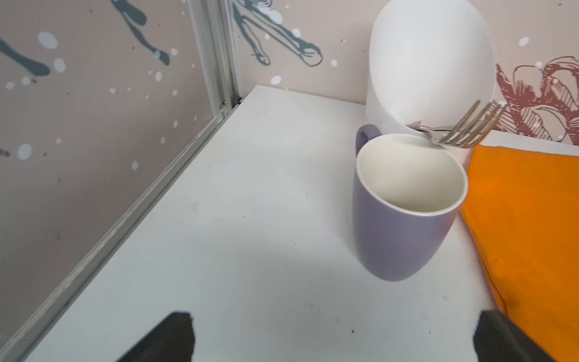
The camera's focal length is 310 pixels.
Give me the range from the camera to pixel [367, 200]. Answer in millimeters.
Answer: 212mm
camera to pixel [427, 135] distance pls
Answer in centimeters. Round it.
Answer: 24cm
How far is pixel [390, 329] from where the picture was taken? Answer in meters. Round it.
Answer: 0.25m
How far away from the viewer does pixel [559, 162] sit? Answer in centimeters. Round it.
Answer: 32cm
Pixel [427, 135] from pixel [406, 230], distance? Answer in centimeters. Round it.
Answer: 8cm
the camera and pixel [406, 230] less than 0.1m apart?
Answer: no
